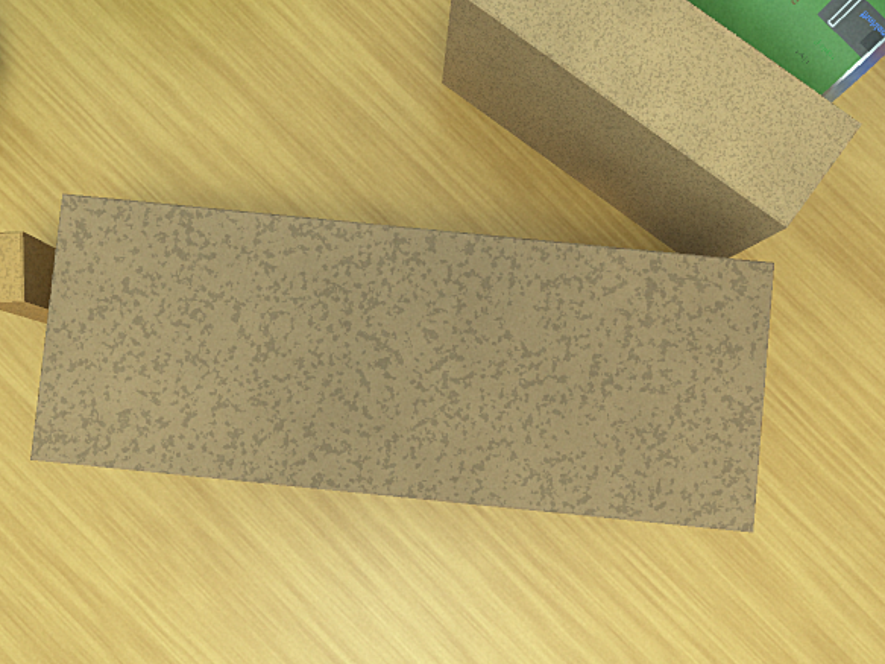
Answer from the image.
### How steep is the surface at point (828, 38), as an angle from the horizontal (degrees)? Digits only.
30

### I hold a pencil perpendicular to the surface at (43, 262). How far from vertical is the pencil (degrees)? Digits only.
90

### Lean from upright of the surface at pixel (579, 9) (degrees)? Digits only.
90

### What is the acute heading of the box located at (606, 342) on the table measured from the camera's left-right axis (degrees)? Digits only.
5

